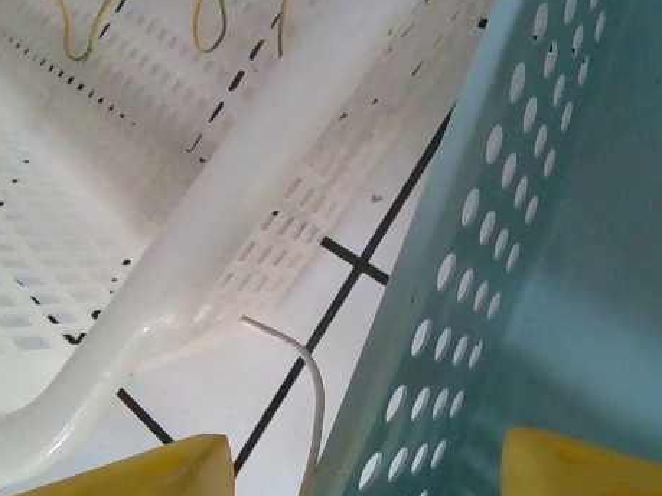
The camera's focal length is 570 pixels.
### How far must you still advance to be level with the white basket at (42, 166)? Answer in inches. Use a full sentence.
In the pointing direction, the distance still to close between the jaws and the white basket at (42, 166) is 8 inches.

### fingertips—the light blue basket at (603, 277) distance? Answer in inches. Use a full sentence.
Measured at the fingertips, my distance to the light blue basket at (603, 277) is 4 inches.

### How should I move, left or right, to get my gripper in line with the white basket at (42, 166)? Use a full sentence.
From the hand's current position, the white basket at (42, 166) is to the left.

